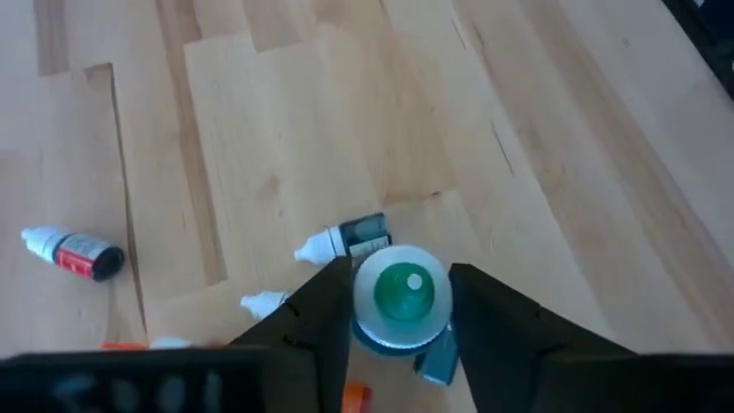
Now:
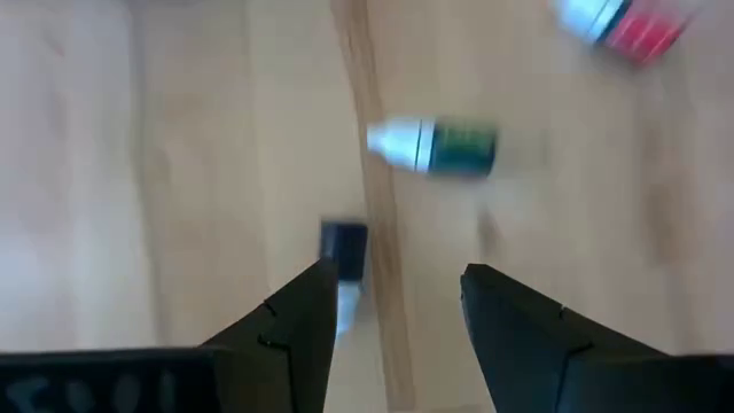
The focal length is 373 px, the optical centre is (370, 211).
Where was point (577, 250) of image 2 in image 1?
out of view
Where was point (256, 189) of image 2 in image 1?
out of view
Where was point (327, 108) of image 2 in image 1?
out of view
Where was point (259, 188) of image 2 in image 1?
out of view
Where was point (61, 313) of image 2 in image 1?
out of view
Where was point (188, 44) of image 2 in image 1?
out of view
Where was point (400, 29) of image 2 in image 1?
out of view
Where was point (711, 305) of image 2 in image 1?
out of view
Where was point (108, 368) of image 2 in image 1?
on the gripper
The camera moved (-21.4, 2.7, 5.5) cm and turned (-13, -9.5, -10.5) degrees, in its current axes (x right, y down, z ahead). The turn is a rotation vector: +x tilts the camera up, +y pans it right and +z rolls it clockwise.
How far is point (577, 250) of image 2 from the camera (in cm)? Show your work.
Same point in image 1: out of view, so can't triangulate
Depth by eye: about 14.3 cm
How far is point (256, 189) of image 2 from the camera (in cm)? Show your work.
Same point in image 1: out of view, so can't triangulate
Depth by eye: about 15.9 cm
